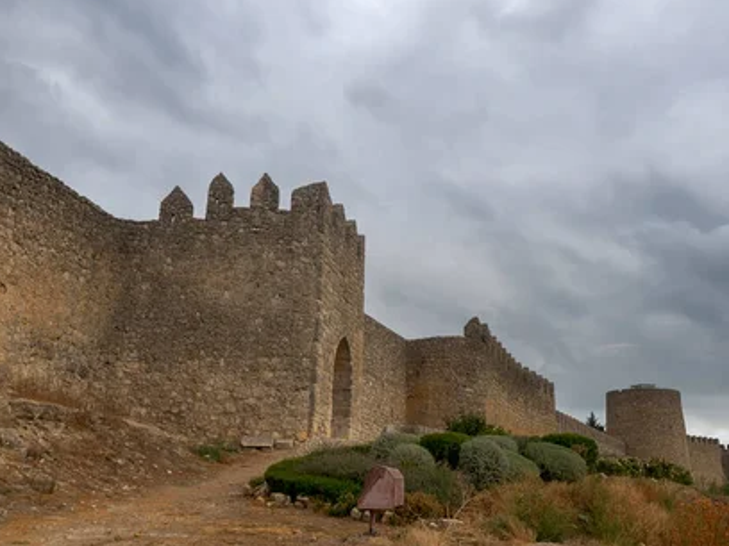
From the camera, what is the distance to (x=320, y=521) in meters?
10.7

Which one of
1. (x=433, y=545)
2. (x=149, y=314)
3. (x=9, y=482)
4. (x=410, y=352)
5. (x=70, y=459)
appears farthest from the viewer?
(x=410, y=352)

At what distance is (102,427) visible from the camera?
14648mm

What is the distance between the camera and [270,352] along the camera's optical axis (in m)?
18.1

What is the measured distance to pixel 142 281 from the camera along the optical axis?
739 inches

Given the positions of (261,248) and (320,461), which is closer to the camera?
(320,461)

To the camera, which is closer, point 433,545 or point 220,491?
point 433,545

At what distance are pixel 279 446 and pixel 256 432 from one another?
0.61m

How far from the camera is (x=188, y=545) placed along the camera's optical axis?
825cm

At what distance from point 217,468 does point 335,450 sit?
7.52 feet

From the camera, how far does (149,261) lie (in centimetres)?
1888

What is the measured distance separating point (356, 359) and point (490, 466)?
806 centimetres

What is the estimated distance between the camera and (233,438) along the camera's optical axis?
17719 mm

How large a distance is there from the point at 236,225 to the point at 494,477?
338 inches

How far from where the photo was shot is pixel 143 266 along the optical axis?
18857 millimetres

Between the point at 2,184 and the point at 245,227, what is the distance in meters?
5.34

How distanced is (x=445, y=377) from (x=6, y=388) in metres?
14.9

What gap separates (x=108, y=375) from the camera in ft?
59.5

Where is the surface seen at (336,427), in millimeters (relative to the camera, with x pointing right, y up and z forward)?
(-672, -3800, 20686)

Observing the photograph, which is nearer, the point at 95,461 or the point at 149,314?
the point at 95,461

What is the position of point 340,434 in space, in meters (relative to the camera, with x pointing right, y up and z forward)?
(-0.58, -3.93, 20.46)

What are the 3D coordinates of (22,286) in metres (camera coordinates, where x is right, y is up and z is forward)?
(-6.20, -0.24, 15.52)

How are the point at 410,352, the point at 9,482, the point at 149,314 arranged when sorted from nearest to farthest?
the point at 9,482 < the point at 149,314 < the point at 410,352
